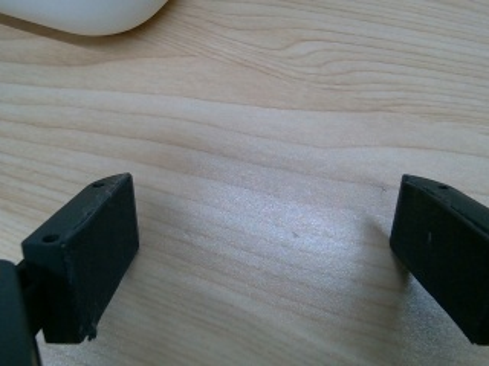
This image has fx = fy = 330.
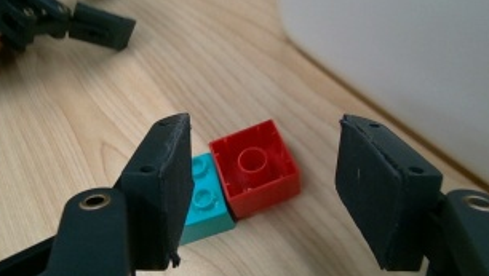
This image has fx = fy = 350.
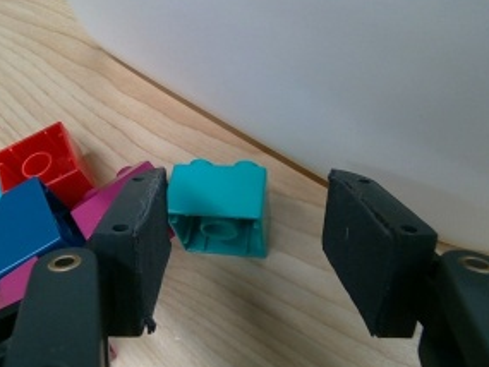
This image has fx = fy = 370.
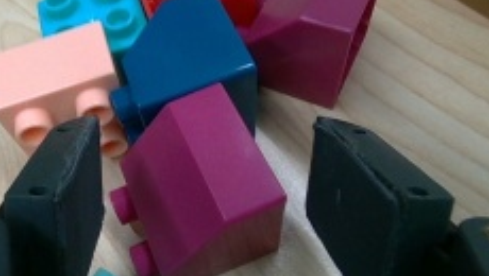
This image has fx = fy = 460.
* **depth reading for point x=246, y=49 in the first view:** 6 inches
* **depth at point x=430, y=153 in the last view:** 5 inches
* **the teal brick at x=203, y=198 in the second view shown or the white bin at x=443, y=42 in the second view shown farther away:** The teal brick
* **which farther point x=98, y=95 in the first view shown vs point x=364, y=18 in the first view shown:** Point x=364, y=18 in the first view shown
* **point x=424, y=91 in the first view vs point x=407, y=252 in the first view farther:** Point x=424, y=91 in the first view
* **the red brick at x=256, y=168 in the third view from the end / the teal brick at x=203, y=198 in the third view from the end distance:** 1 inch
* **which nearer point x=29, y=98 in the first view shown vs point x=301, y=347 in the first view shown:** Point x=301, y=347 in the first view shown
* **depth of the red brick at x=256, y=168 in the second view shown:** 6 inches
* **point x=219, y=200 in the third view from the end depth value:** 6 inches
